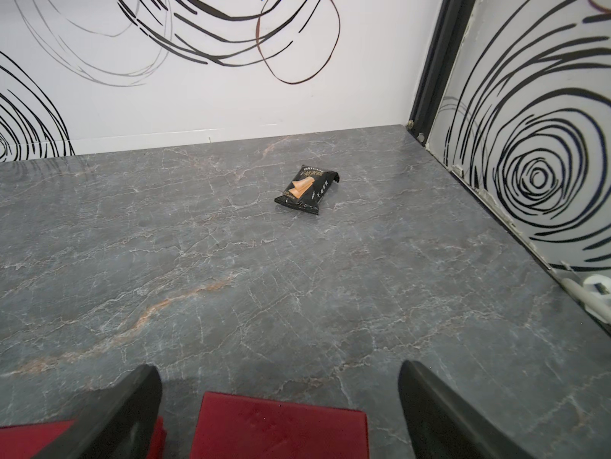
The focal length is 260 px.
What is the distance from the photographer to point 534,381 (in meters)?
0.18

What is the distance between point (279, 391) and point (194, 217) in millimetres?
195

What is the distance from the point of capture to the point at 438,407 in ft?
0.26

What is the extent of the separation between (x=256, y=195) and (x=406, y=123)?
32.2 centimetres

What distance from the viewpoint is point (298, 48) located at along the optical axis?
15.18 inches

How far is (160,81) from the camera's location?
379mm

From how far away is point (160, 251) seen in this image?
0.25 meters

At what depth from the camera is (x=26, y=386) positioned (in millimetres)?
159

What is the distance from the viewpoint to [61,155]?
418 mm

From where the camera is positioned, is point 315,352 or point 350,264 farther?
point 350,264

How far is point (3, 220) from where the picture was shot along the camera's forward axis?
0.27 meters

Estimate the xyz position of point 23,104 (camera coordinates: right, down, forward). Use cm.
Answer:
(-45.7, -18.9, 36.6)

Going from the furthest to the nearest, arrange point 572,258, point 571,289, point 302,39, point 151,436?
1. point 302,39
2. point 572,258
3. point 571,289
4. point 151,436

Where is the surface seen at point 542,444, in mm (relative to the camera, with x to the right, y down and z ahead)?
(131, 111, 158)

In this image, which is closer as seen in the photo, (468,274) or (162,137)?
(468,274)

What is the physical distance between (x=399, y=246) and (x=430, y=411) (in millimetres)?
185

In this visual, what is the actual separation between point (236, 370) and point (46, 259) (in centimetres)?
23.4

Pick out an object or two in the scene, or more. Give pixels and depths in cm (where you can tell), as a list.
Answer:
- white plug (610, 301)
- black snack packet (306, 189): 28.9 cm
- red jewelry box (282, 425): 12.5 cm
- grey marble table (158, 258): 24.0 cm
